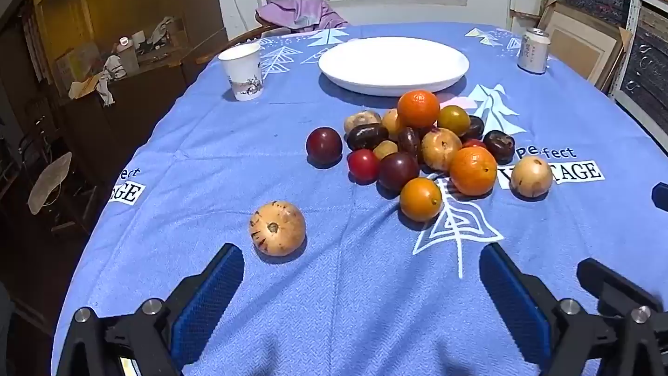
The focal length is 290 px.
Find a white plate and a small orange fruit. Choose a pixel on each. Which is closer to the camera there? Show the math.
White plate: at (389, 66), depth ≈ 50.7 cm
Small orange fruit: at (420, 201), depth ≈ 23.3 cm
Depths: 23.3 < 50.7
Answer: small orange fruit
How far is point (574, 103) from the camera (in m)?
0.408
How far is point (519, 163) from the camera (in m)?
0.263
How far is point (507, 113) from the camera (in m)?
0.385
